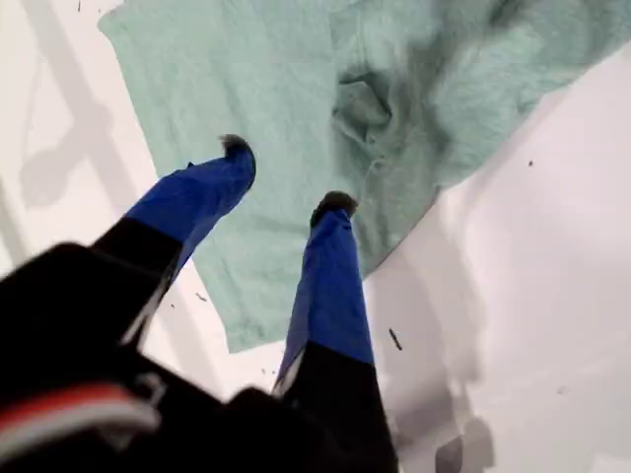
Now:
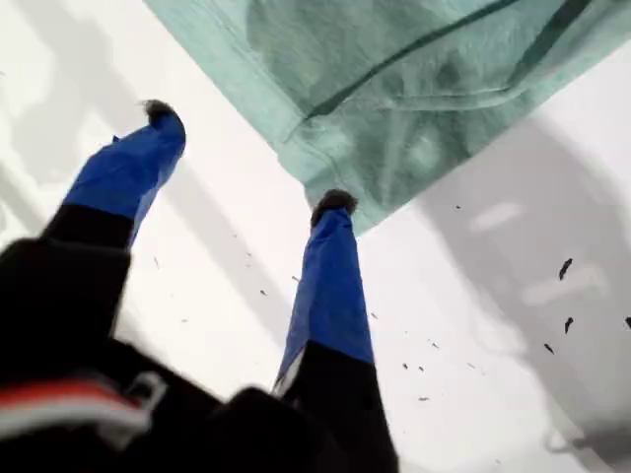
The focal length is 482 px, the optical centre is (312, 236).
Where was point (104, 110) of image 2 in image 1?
[100, 159]
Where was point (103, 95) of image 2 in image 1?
[103, 149]
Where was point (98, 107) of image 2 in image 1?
[96, 157]
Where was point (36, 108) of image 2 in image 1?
[48, 151]
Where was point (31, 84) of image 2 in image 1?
[51, 134]
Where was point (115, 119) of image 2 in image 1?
[106, 166]
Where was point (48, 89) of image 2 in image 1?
[63, 139]
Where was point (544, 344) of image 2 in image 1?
hidden
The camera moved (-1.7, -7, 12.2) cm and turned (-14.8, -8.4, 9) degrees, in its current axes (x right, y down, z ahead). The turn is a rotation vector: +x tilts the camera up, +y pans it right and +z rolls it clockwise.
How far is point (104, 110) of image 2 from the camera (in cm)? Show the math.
In image 1: (100, 159)
Lens distortion: small
Without the rotation = (100, 159) rotated by (14.8, 8.4, -9) degrees = (150, 62)
Disparity in y = 62 - 110 = -48 px
Pixels from centre = 62 - 236 = -174 px
Depth = (focal length * move down - pixels from centre * move ahead) / disparity = (482 * (-7) - (-174) * 12.2) / (-48) = (-3374 - (-2122.8)) / (-48) = -1251.2 / (-48) = 26.1 cm
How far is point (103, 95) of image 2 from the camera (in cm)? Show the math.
In image 1: (103, 149)
Lens distortion: small
Without the rotation = (103, 149) rotated by (14.8, 8.4, -9) degrees = (150, 51)
Disparity in x = 150 - 103 = 47 px
Pixels from centre = 150 - 312 = -162 px
Depth = (focal length * move right - pixels from centre * move ahead) / disparity = (482 * (-1.7) - (-162) * 12.2) / 47 = (-819.4 - (-1976.4)) / 47 = 1157 / 47 = 24.6 cm
